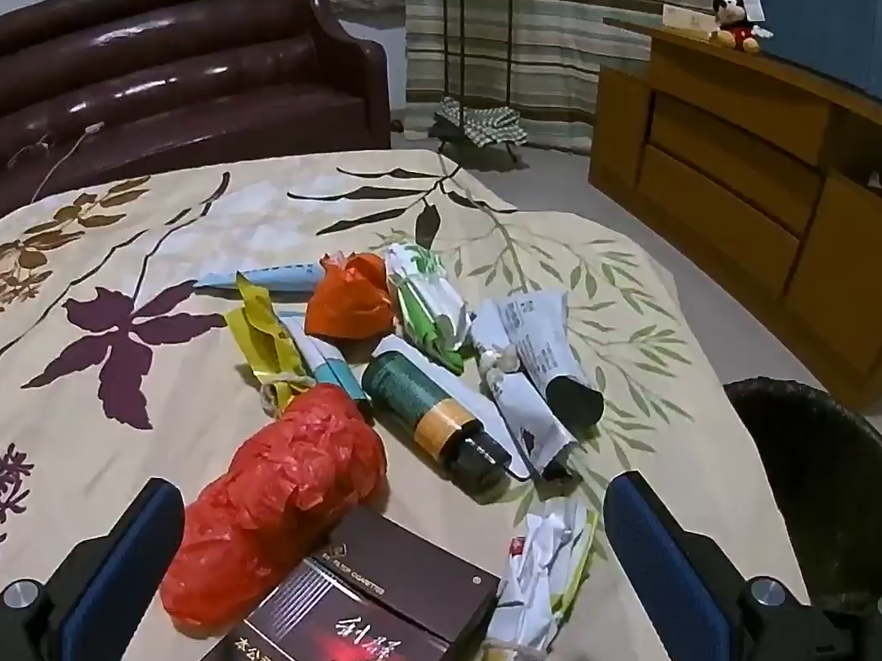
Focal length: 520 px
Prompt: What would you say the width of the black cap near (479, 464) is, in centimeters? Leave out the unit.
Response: 2.1

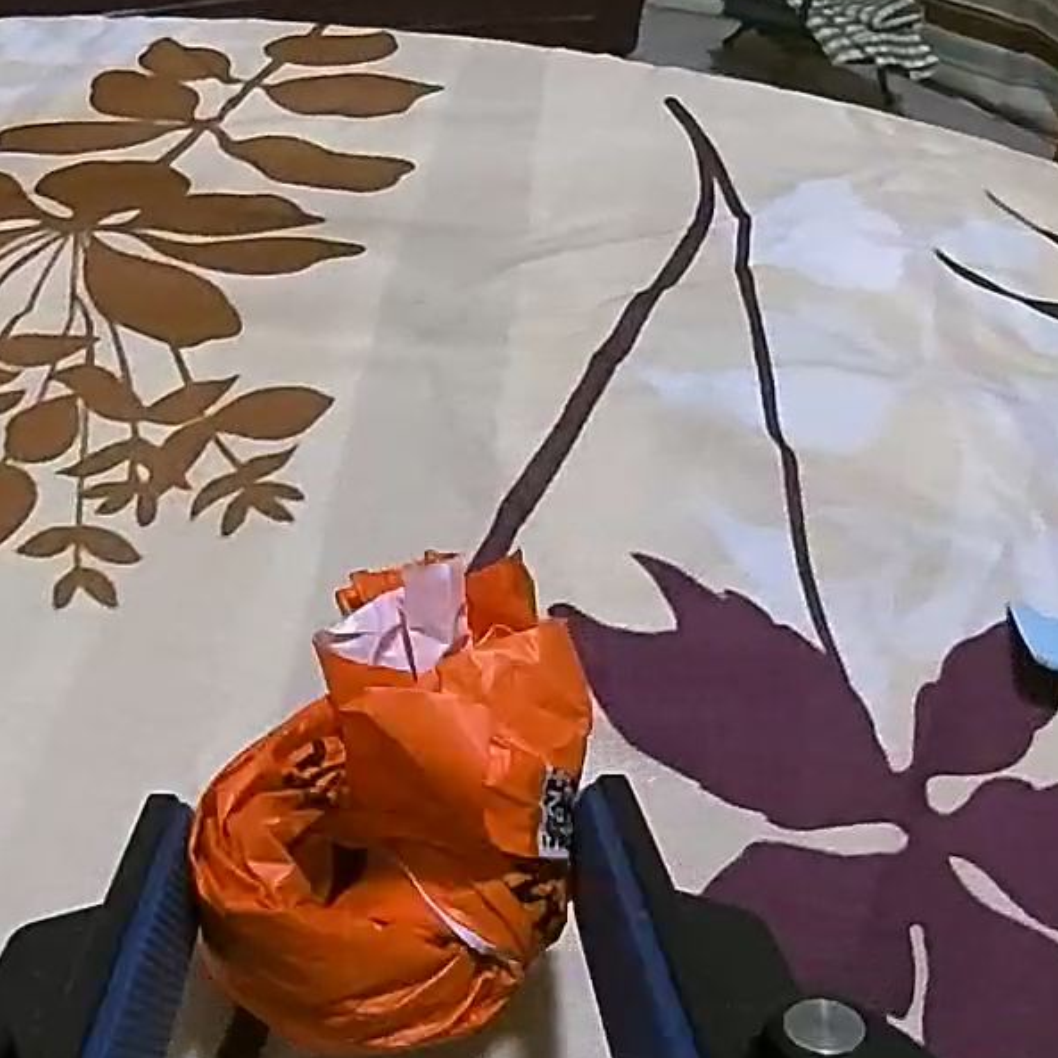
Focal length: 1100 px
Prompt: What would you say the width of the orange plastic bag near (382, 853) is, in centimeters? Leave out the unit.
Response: 3.5

